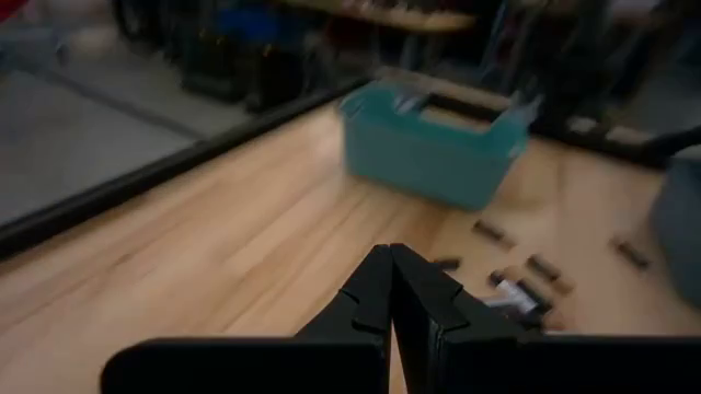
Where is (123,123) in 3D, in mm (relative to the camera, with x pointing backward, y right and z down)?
(-2246, -1466, -493)

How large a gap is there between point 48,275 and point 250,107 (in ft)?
8.278

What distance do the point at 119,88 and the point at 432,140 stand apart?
311.0 cm

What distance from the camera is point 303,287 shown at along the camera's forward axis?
28.3 centimetres

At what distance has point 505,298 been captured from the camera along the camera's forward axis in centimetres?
29.5

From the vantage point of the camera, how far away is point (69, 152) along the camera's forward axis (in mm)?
1886

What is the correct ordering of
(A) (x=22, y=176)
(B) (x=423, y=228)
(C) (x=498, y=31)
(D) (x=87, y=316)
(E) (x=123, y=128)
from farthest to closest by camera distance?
(C) (x=498, y=31) → (E) (x=123, y=128) → (A) (x=22, y=176) → (B) (x=423, y=228) → (D) (x=87, y=316)

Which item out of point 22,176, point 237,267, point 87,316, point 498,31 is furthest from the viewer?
point 498,31

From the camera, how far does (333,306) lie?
0.218 ft

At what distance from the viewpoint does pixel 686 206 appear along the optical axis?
34.5cm

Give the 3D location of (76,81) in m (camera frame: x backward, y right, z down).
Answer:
(-2.690, -2.122, -0.911)

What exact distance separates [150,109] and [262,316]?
8.731 feet

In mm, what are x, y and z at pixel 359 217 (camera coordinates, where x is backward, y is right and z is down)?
(-368, 7, 18)

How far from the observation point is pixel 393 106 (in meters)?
0.496

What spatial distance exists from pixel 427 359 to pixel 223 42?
2840 mm

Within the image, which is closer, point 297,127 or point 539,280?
point 539,280

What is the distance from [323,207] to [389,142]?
9.6cm

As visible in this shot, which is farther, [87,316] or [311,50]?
[311,50]

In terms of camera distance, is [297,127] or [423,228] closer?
[423,228]

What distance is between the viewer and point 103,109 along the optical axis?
7.726ft

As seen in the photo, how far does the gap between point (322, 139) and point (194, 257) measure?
267mm

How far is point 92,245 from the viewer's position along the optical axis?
0.952 ft

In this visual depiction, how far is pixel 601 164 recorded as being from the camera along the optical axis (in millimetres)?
559
